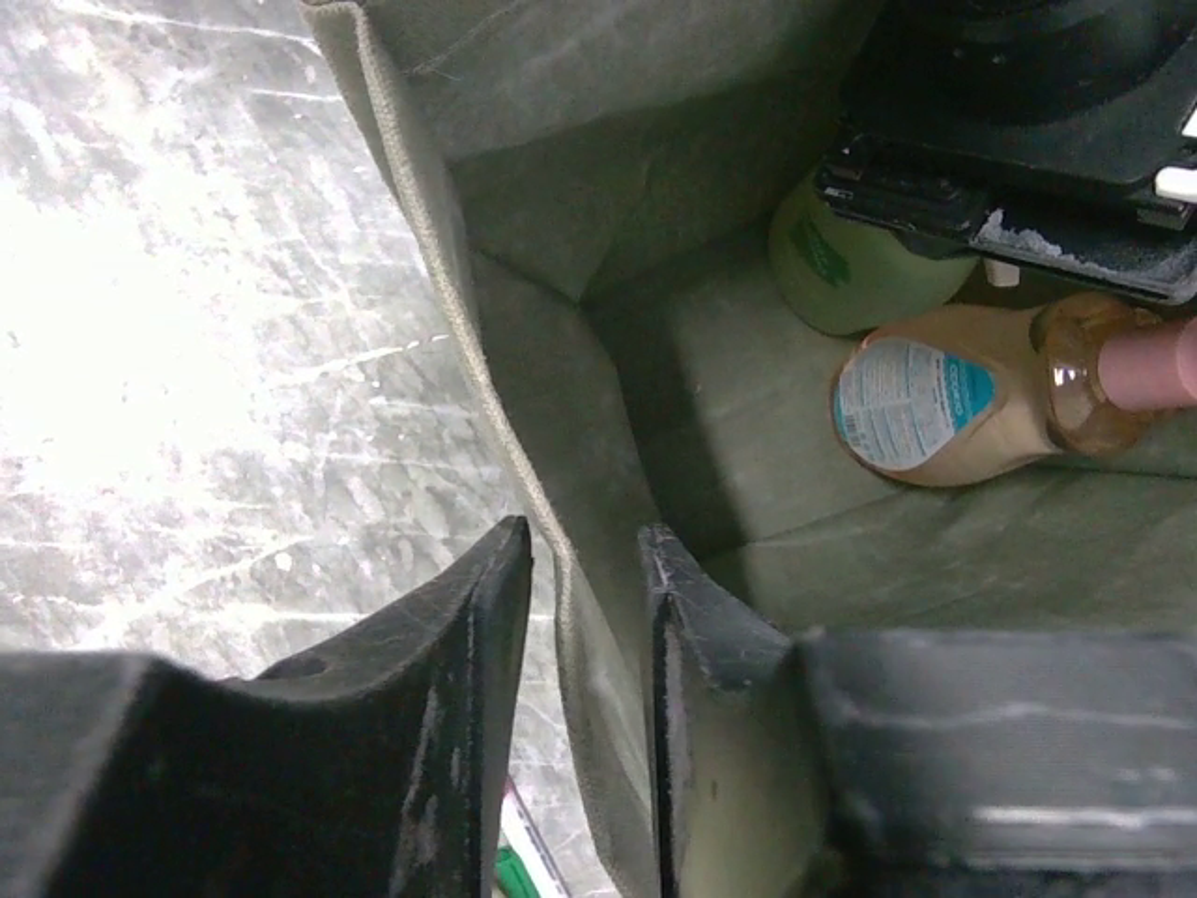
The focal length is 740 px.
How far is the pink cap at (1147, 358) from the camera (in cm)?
26.2
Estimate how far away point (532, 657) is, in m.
0.382
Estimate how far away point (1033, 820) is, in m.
0.033
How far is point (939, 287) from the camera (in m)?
0.326
